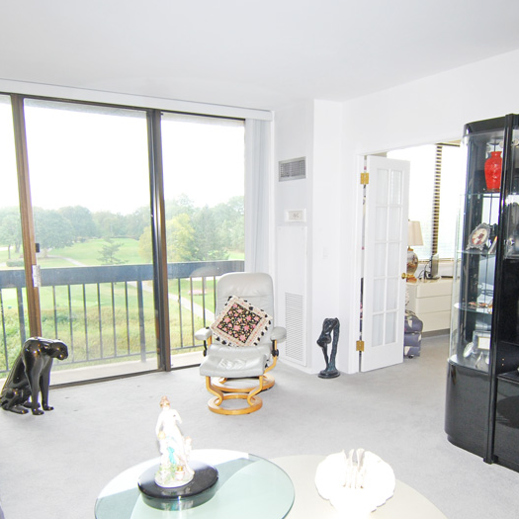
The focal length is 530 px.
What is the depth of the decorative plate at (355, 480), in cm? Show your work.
Endpoints: (314, 480), (395, 480)
True size ≈ 31.2 cm
Apparent size = 395 − 314 = 81 px
Depth = focal length × true size ÷ apparent size = 530 × 31.2 ÷ 81 = 204.1 cm
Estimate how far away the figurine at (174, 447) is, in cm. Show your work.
Endpoints: (166, 396), (165, 487)
True size ≈ 35.2 cm
Apparent size = √((166 − 165)² + (487 − 396)²) = 91 px
Depth = focal length × true size ÷ apparent size = 530 × 35.2 ÷ 91 = 205.0 cm
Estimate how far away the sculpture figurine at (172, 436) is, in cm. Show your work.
Endpoints: (166, 396), (165, 488)
True size ≈ 35.3 cm
Apparent size = √((166 − 165)² + (488 − 396)²) = 92 px
Depth = focal length × true size ÷ apparent size = 530 × 35.3 ÷ 92 = 203.4 cm
